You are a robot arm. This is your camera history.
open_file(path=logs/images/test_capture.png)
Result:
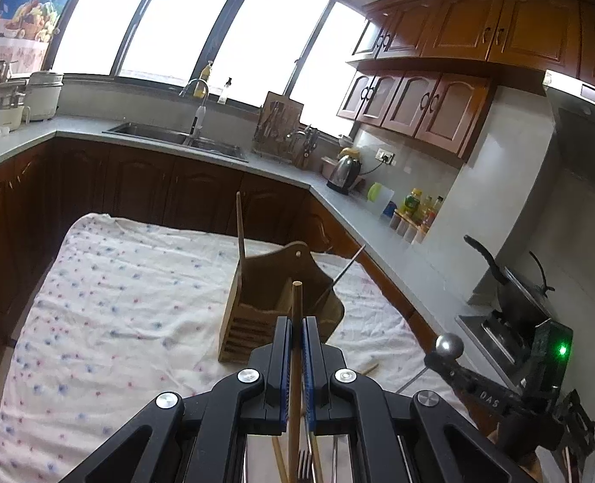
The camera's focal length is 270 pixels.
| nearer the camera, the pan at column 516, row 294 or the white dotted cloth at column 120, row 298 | white dotted cloth |
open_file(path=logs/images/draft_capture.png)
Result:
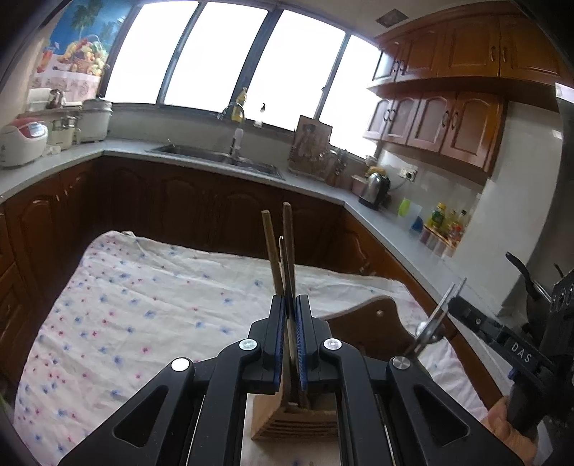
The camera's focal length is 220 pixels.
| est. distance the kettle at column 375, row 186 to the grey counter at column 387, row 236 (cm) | 52.9 |
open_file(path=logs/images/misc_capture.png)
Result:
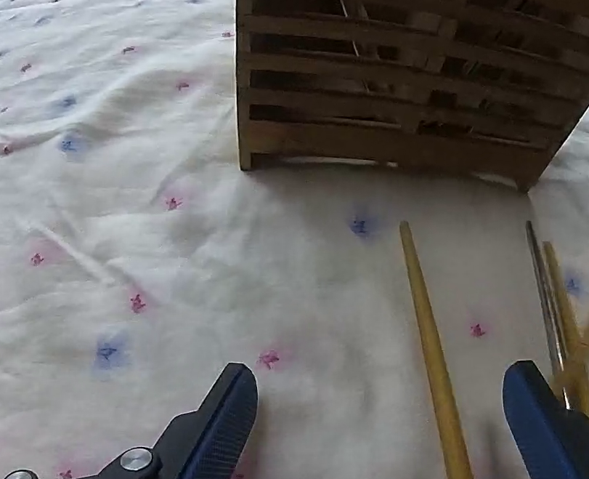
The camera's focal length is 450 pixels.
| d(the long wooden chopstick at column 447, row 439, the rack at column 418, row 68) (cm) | 12.8 |
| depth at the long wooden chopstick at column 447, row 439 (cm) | 12.9 |
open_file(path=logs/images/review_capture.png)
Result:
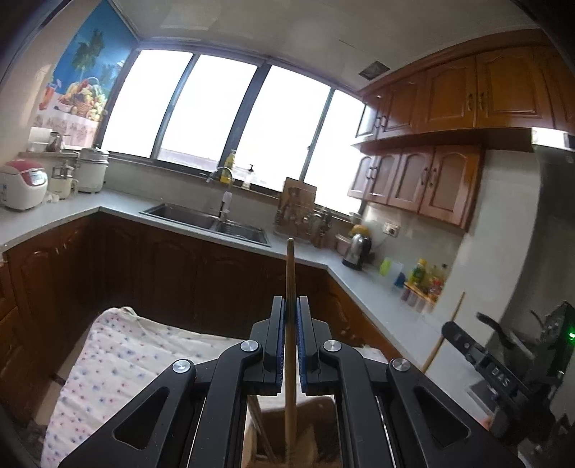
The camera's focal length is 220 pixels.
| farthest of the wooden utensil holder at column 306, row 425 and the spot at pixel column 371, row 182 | spot at pixel column 371, row 182 |
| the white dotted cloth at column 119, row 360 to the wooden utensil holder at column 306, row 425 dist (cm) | 36.0 |
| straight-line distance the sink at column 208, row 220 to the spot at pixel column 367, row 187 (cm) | 118.3 |
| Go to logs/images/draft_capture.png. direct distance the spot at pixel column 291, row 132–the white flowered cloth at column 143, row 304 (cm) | 157.2 |
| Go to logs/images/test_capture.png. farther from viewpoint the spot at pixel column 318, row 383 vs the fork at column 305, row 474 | fork at column 305, row 474 |
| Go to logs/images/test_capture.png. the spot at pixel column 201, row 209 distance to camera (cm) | 130.4 |
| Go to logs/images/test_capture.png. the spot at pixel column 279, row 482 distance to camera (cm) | 21.1 |
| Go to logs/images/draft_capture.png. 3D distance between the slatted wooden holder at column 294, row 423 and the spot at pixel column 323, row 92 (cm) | 199.0 |
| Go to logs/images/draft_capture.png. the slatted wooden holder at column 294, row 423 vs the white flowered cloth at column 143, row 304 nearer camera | slatted wooden holder |
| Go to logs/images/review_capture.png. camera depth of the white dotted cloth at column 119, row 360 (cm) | 28.7 |
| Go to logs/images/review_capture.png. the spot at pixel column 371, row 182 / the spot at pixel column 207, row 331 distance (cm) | 154.0 |
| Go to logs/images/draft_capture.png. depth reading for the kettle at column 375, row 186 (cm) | 125.6 |
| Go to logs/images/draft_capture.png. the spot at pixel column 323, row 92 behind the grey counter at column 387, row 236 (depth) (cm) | 64.8 |
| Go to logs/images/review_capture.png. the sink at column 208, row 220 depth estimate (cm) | 144.3 |
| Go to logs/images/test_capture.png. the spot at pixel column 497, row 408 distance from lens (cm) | 13.2 |
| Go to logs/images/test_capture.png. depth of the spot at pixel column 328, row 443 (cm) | 28.3 |
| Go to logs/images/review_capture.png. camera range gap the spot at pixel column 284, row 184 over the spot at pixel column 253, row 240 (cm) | 24.5 |
